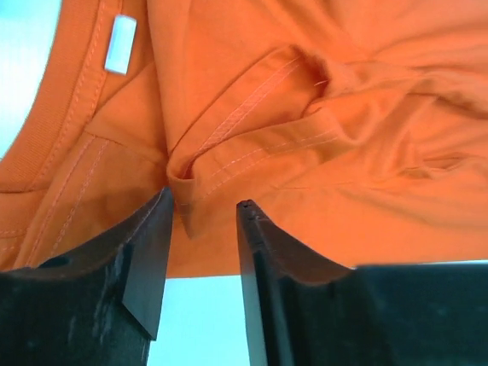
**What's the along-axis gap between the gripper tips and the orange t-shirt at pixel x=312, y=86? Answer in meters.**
0.075

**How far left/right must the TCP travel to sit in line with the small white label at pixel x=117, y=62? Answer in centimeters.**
4.4 left

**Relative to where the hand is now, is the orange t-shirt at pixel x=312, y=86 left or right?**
right

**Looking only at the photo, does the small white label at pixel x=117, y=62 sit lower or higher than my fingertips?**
higher

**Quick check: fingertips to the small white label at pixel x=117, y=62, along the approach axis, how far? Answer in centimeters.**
6.5

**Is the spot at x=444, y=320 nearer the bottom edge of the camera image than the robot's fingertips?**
yes

